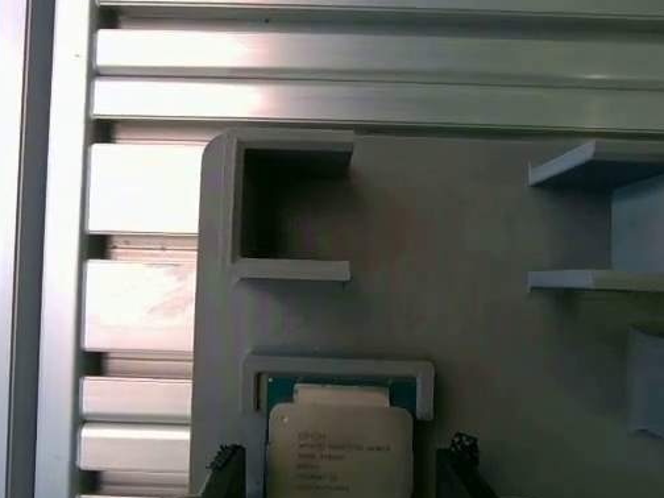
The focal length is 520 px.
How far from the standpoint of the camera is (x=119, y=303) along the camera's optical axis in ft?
0.571

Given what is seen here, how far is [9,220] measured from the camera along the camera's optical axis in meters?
0.173

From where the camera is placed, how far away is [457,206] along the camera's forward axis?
17.3cm

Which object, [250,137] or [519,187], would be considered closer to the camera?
[250,137]

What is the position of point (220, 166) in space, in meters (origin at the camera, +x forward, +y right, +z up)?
(0.170, -0.037, 0.027)

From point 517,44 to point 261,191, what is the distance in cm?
10.3

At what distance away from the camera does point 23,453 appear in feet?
0.563

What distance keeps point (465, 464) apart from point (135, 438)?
10.8cm

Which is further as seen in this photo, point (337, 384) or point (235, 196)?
point (337, 384)

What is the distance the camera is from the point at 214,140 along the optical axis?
0.172m

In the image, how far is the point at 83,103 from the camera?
176 millimetres

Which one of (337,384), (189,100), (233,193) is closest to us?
(233,193)

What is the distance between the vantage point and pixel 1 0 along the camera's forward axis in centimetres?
17.6

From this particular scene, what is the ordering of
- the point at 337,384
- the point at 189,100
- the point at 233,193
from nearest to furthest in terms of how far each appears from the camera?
the point at 233,193 < the point at 337,384 < the point at 189,100

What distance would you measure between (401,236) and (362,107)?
4.7 cm

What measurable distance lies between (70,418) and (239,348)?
6.4 centimetres

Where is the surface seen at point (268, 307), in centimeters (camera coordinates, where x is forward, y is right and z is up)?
(16.8, -2.1, -1.9)

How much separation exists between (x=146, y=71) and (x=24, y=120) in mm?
46

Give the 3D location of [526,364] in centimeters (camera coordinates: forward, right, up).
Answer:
(17.1, 6.3, -3.7)

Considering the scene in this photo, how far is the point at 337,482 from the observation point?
15.1 cm

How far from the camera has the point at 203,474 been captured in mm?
164

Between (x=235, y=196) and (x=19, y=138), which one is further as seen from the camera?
(x=19, y=138)

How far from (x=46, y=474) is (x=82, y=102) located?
12.8 cm
